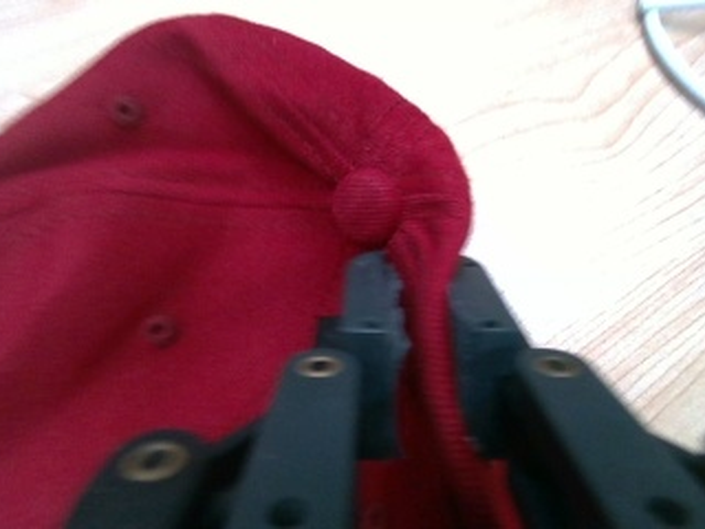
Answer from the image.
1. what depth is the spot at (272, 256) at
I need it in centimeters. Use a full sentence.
The z-distance from the camera to the spot at (272, 256) is 14.6 cm.
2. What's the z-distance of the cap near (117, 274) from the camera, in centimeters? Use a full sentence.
Measured from the camera, the cap near (117, 274) is 13.2 cm away.
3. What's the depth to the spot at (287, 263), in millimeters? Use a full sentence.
Relative to the camera, the spot at (287, 263) sits at a depth of 146 mm.
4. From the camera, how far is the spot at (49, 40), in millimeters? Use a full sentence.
Seen from the camera, the spot at (49, 40) lies at a depth of 205 mm.
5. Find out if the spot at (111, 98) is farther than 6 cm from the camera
Yes.
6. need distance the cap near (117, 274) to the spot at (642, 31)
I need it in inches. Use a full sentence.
A straight line from the cap near (117, 274) to the spot at (642, 31) would be 9.1 in long.
